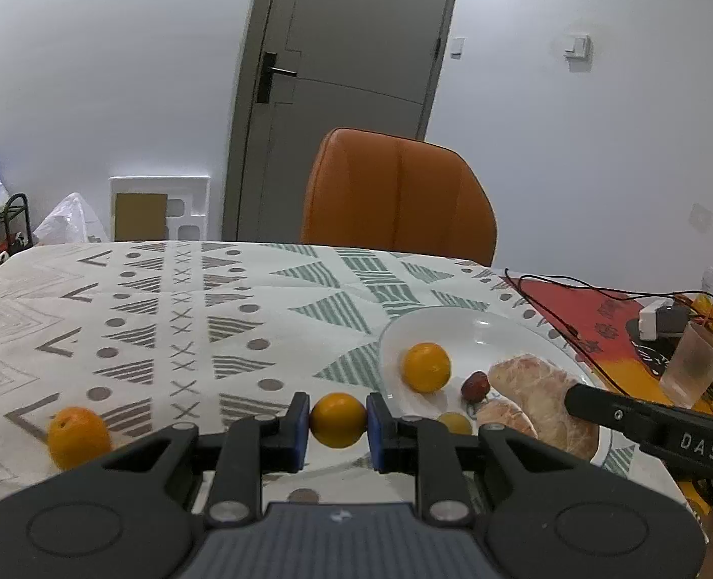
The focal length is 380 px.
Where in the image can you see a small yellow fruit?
(453, 422)

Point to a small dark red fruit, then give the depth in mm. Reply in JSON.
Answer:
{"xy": [475, 385], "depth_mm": 278}

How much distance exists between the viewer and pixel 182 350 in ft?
0.89

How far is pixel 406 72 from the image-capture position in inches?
60.31

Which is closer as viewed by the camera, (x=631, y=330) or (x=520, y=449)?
(x=520, y=449)

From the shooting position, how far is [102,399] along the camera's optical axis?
202mm

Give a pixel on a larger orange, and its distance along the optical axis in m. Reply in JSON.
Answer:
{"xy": [79, 436], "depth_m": 0.150}

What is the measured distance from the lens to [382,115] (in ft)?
5.27

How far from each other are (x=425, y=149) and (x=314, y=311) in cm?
62.1

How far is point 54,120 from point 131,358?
5.371 ft

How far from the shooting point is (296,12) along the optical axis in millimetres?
1258

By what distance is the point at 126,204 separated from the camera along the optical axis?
137.5 cm

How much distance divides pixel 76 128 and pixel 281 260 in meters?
1.48

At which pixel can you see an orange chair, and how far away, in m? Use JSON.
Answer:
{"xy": [399, 202], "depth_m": 0.818}

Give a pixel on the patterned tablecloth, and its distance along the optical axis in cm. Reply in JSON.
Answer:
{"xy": [183, 329], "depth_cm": 29.3}

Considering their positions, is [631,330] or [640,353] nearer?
[640,353]

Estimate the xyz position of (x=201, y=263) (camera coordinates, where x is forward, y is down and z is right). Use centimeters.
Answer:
(40.8, -3.2, -17.8)

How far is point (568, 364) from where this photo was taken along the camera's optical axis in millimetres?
314

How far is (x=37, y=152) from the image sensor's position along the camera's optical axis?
44.68 inches

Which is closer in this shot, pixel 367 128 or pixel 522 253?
pixel 522 253

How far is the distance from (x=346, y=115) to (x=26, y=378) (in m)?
1.62

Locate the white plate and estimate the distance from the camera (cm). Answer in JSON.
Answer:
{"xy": [510, 329], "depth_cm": 34.8}

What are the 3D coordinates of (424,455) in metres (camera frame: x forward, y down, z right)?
(0.081, 0.039, 0.016)
